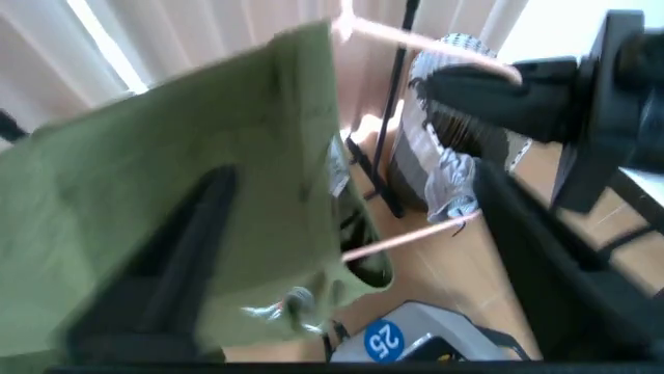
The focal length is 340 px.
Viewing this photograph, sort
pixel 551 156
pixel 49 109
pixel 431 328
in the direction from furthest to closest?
pixel 551 156
pixel 431 328
pixel 49 109

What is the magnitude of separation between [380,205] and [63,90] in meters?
0.984

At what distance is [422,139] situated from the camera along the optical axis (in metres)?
0.941

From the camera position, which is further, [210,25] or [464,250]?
[464,250]

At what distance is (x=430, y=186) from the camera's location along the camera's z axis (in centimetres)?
90.8

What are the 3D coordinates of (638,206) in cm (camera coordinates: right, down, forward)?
(115.4, 8.2, 125.8)

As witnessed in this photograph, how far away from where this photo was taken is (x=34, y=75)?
0.645m

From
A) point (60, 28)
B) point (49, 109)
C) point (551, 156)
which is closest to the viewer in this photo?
point (60, 28)

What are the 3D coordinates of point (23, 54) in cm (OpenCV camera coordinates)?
(-54.4, -23.2, 61.7)

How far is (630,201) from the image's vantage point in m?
1.277

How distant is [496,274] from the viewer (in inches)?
45.65

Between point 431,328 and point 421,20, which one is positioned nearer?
point 431,328

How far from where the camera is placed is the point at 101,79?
68.2 centimetres

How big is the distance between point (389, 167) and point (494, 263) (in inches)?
19.50

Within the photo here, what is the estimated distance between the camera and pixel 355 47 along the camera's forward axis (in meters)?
1.023

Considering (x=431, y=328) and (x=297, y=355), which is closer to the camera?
(x=431, y=328)

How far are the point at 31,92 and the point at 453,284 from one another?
122.2 cm

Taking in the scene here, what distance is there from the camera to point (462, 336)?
30.38 inches

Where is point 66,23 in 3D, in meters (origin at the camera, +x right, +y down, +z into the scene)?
(-0.432, -0.267, 0.571)

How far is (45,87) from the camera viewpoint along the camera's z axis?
2.212ft

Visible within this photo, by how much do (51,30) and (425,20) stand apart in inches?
37.61

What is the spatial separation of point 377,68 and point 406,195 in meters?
0.454

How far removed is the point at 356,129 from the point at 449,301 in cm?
73.1
